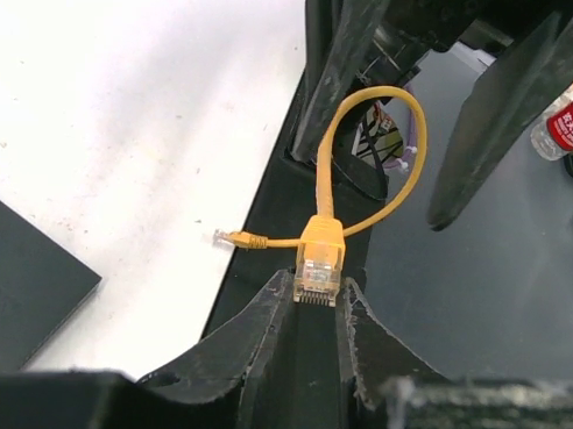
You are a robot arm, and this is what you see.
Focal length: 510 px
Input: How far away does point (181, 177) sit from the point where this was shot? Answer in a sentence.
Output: Point (181, 177) appears at a camera distance of 45.5 cm.
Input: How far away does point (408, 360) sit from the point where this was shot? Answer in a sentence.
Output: Point (408, 360) appears at a camera distance of 8.3 cm.
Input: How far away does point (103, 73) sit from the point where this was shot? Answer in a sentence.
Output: Point (103, 73) appears at a camera distance of 46.6 cm.
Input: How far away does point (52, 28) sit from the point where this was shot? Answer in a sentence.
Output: Point (52, 28) appears at a camera distance of 46.3 cm.
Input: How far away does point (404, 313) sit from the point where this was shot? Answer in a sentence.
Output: Point (404, 313) appears at a camera distance of 50.3 cm.
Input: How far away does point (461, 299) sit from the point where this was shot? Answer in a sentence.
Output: Point (461, 299) appears at a camera distance of 54.8 cm.
